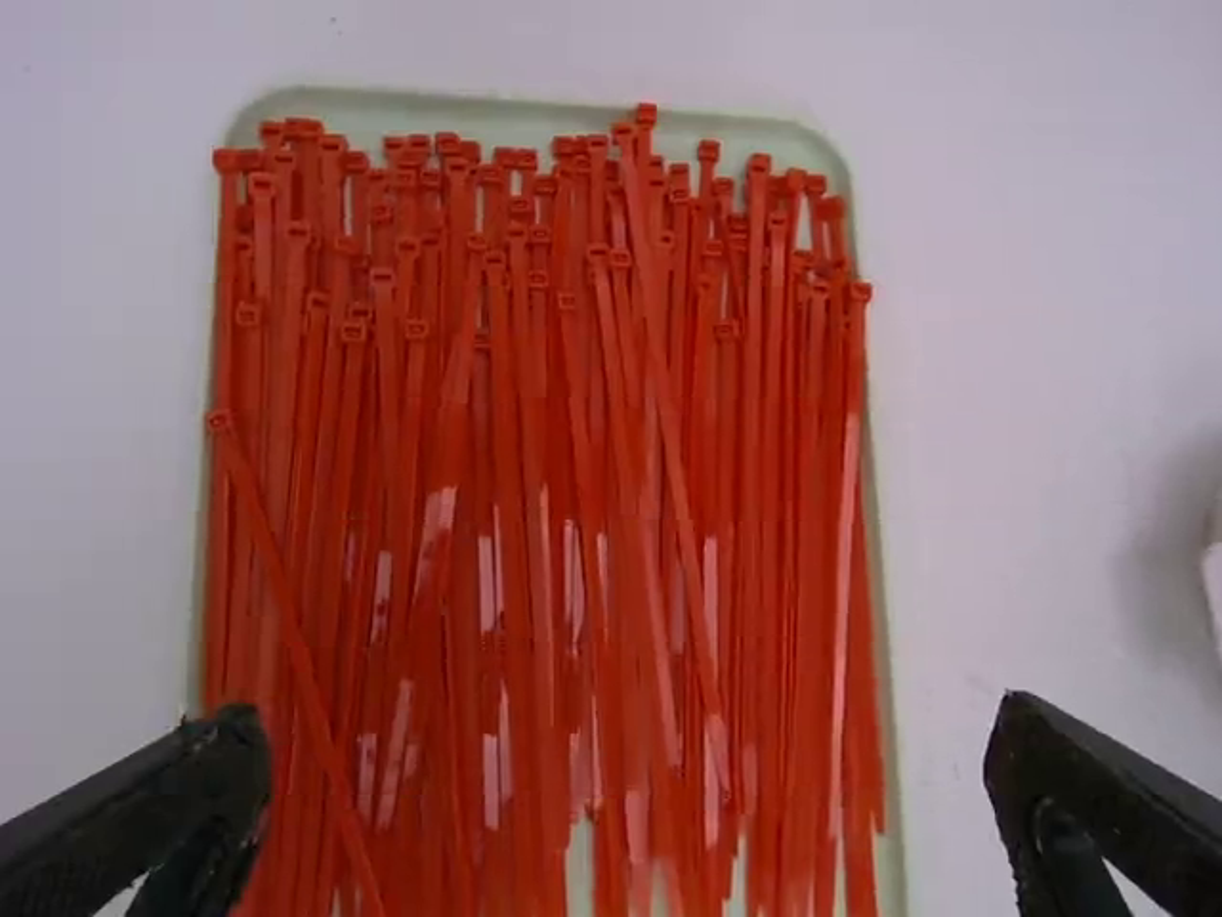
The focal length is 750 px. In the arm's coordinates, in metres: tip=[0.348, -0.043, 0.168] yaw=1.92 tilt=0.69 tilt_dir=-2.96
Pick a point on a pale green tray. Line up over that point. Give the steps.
Pale green tray: at (537, 106)
Where the gripper would land: (558, 669)
Error right in the image: about -0.015 m
Error up in the image: about 0.236 m
Image right, in the arm's axes = (cos(yaw), sin(yaw)) = (cos(1.92), sin(1.92)) = (-0.342, 0.940)
Image up, in the arm's axes = (-sin(yaw), cos(yaw)) = (-0.940, -0.342)
Move = error right * image right + error up * image up = -0.015 * (-0.342, 0.940) + 0.236 * (-0.940, -0.342) = (-0.217, -0.095) m
Target = tip + move = (0.348, -0.043) + (-0.217, -0.095) = (0.131, -0.138) m
Distance to move = sqrt((-0.217)^2 + (-0.095)^2) = 0.237 m
Lined up before moving (within 0.02 m)? 0.237 >= 0.02, so no
